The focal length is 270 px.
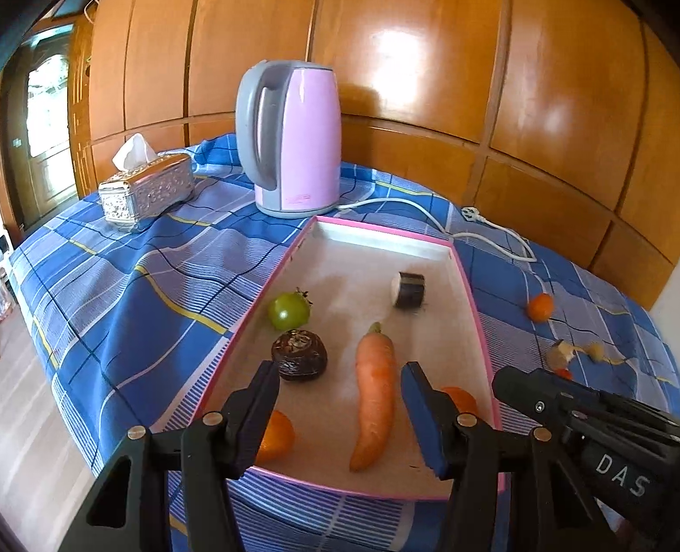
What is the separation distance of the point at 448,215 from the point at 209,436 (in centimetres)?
50.9

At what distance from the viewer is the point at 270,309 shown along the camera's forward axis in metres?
0.207

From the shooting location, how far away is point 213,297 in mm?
236

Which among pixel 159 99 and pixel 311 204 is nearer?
pixel 311 204

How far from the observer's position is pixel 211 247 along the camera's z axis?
0.318 metres

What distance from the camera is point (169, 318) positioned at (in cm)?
21.3

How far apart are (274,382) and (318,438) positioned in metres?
0.075

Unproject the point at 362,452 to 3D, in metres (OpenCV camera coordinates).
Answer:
(0.013, 0.103, 0.133)

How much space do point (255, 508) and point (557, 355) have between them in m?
0.306

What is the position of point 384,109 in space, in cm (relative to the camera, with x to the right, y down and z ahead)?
(8.9, -33.7, 46.5)

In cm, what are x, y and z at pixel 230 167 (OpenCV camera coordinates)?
(-26.9, -27.2, 59.2)

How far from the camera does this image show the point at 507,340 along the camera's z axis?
0.245 m

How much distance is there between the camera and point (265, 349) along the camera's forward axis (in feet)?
0.638

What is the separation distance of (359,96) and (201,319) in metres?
0.501

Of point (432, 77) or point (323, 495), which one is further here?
point (432, 77)

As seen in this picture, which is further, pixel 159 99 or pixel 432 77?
pixel 159 99

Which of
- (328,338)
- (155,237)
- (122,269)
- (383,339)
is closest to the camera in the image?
(383,339)

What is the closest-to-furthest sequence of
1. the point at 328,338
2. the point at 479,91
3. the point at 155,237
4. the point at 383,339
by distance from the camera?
the point at 383,339 → the point at 328,338 → the point at 155,237 → the point at 479,91

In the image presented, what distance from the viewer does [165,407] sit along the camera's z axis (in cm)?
14.5

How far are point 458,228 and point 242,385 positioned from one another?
43.1 cm

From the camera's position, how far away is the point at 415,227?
38.7 cm

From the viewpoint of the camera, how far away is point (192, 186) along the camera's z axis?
0.463 metres

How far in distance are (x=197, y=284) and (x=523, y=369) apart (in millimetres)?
347
